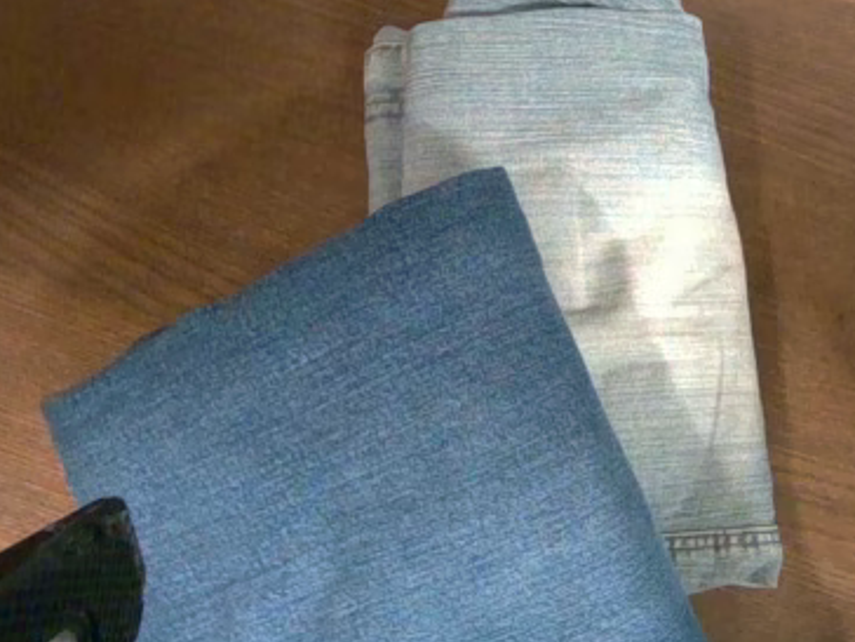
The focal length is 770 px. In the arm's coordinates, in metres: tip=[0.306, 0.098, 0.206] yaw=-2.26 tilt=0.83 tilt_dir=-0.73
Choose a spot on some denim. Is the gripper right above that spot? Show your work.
Denim: pixel (351, 440)
Where the gripper would land: (488, 556)
Offset right in the image: about -0.042 m
Offset up in the image: about 0.033 m
Image right, in the arm's axes = (cos(yaw), sin(yaw)) = (cos(-2.26), sin(-2.26)) = (-0.636, -0.772)
Image up, in the arm's axes = (-sin(yaw), cos(yaw)) = (0.772, -0.636)
Move = offset right * image right + offset up * image up = -0.042 * (-0.636, -0.772) + 0.033 * (0.772, -0.636) = (0.052, 0.011) m
Goal = tip + move = (0.306, 0.098) + (0.052, 0.011) = (0.358, 0.109) m
Distance to move = sqrt(0.052^2 + 0.011^2) = 0.053 m
Lined up (within 0.02 m)? 0.053 >= 0.02, so no
